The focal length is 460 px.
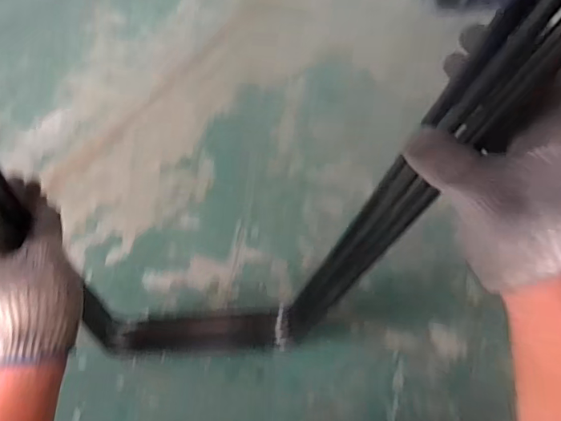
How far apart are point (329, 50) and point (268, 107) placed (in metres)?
0.245

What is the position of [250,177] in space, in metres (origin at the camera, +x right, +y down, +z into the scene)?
(-0.077, -0.080, 1.071)

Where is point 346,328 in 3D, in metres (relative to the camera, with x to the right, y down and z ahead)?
(0.114, 0.218, 0.941)

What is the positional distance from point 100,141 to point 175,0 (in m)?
0.556

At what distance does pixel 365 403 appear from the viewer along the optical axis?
34.91 inches

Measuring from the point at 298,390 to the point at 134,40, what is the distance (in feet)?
3.291

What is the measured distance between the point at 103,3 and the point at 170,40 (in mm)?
247

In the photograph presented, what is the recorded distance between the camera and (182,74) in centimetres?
120.9

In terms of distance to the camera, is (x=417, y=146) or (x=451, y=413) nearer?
(x=417, y=146)

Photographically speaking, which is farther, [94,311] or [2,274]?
[94,311]

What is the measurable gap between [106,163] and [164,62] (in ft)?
1.201

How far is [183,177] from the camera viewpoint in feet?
3.458

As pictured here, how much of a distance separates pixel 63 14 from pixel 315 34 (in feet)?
2.408

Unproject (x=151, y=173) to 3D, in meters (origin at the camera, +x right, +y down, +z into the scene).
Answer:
(-0.310, -0.089, 1.051)

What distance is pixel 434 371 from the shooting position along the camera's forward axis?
3.083 ft

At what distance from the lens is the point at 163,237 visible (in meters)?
0.980

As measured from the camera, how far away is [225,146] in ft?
3.602

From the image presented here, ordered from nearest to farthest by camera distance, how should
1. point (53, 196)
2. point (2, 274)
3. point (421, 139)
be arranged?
1. point (421, 139)
2. point (2, 274)
3. point (53, 196)

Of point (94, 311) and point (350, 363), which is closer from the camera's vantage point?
point (94, 311)

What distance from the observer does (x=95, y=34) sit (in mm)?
1233

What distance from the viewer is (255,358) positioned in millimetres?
879

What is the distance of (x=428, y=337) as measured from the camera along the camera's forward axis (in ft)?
3.194

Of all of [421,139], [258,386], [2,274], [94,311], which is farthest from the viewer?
[258,386]
